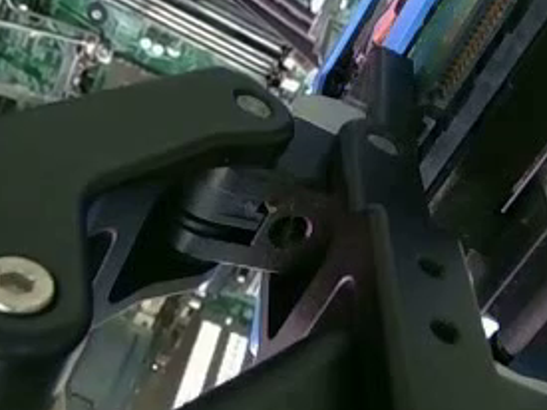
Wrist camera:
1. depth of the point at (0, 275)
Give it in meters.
0.072 m
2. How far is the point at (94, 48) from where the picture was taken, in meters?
0.455 m
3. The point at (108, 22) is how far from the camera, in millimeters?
448 mm
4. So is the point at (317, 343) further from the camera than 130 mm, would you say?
no
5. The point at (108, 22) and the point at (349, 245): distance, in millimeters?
380 mm
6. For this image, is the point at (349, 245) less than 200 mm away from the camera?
yes
